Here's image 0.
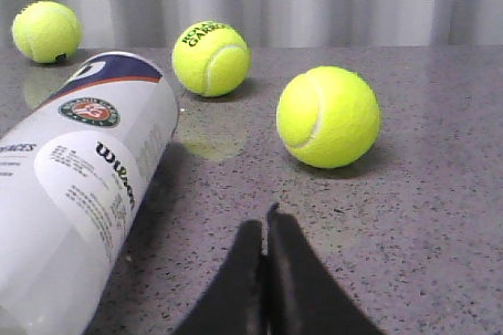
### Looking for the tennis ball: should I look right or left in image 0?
right

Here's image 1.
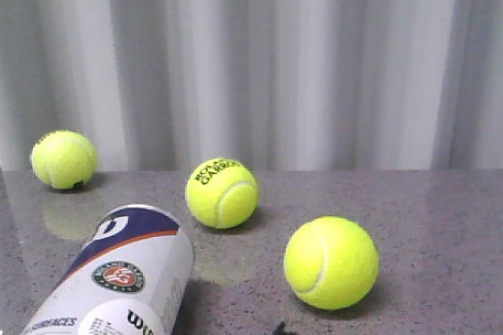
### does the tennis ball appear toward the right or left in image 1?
right

